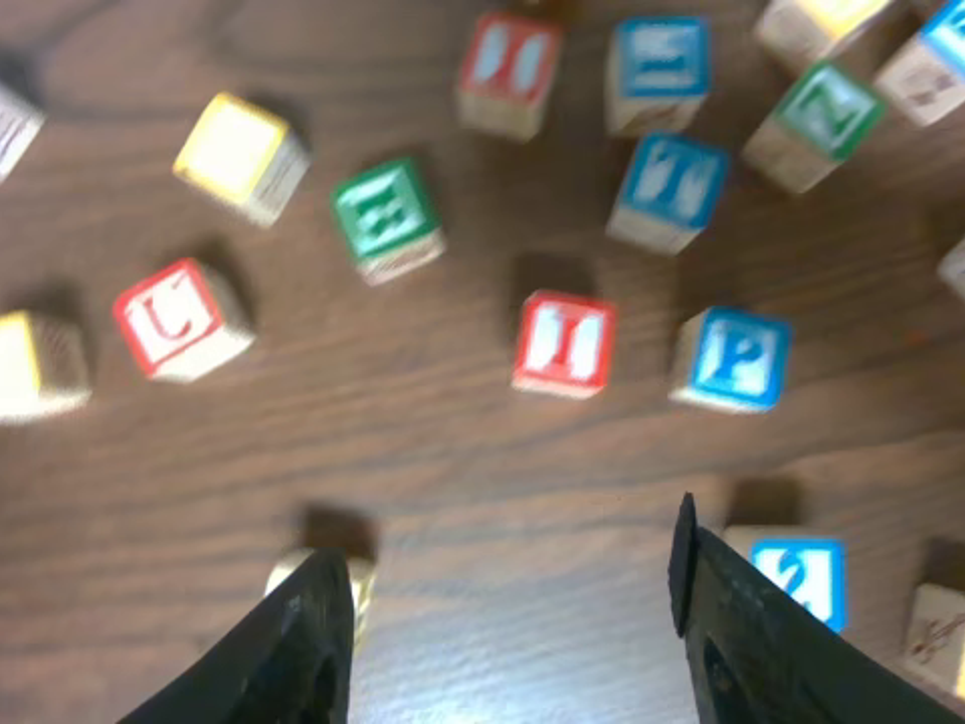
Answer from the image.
Query: From the wrist camera's view, which side of the blue-lettered cube near x=674, y=182 faces toward the gripper: right or left?
Result: Left.
Query: From the camera's view, which way, left or right, would the gripper need to slide to meet the blue-lettered cube near x=674, y=182?
Result: Right.
